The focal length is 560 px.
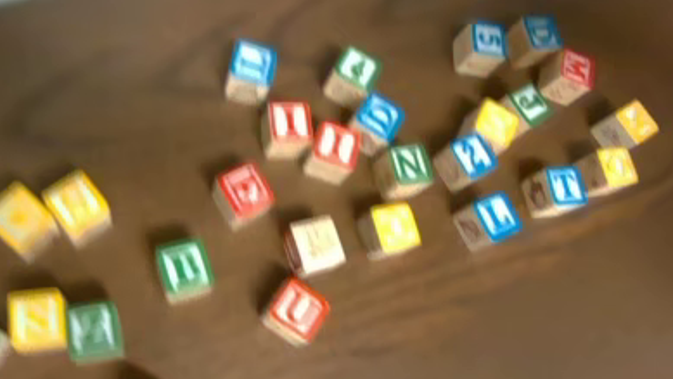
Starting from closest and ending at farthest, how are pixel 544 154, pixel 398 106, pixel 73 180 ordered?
1. pixel 73 180
2. pixel 398 106
3. pixel 544 154

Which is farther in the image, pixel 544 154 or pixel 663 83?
pixel 663 83

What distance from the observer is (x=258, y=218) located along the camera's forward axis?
400 mm

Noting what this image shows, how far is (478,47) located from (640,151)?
18.6cm

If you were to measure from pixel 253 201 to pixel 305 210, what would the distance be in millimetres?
54

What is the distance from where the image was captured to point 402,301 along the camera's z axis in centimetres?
41.5

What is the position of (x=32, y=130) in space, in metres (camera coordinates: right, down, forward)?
(-0.211, -0.042, 0.368)

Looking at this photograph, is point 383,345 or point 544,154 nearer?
point 383,345

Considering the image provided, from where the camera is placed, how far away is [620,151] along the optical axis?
1.603ft

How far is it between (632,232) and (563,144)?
0.093 m

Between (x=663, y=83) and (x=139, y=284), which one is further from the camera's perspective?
(x=663, y=83)

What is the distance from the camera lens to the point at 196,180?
0.395 metres

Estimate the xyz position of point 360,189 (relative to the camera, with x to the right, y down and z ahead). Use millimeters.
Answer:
(16, 0, 435)

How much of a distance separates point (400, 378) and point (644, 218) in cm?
26.7

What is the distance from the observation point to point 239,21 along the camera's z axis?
451 millimetres

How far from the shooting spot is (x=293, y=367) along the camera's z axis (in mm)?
373

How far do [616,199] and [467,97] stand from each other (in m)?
0.154

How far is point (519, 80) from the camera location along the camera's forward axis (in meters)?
0.522

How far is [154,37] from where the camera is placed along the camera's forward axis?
423 millimetres

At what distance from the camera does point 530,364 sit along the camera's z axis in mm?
432

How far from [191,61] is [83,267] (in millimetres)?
176

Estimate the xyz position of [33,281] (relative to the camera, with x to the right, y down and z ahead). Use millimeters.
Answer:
(-195, 59, 336)

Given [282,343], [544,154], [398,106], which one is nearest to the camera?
[282,343]
